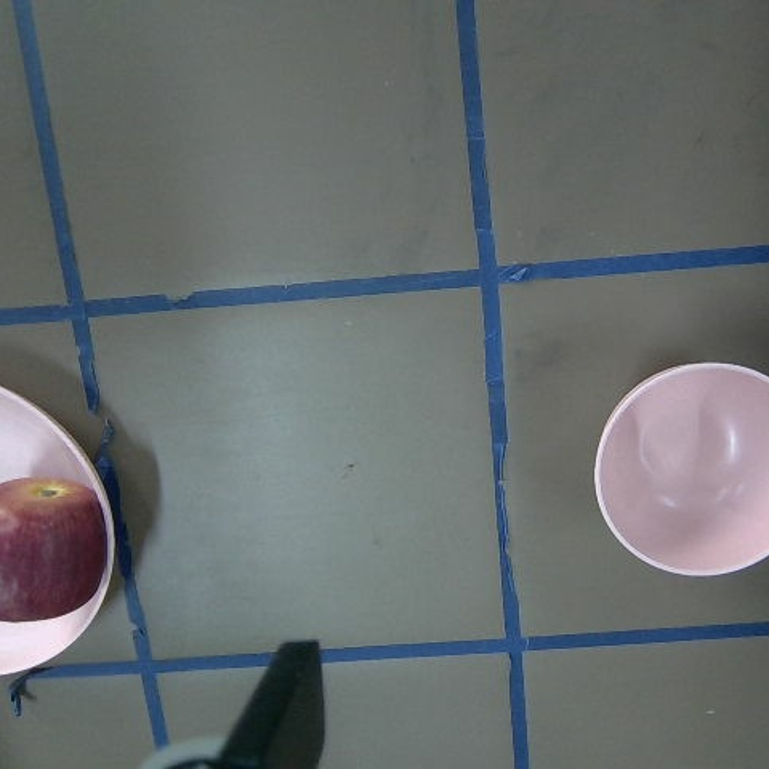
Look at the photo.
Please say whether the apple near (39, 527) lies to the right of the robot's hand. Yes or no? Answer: no
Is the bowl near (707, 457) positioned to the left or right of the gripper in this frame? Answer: right
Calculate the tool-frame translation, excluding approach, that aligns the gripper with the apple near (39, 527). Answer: left: 0.254 m / down: 0.042 m
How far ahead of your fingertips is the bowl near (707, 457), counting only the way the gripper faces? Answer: around 0.287 m
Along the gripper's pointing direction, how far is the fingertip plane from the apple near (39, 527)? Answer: around 0.230 m
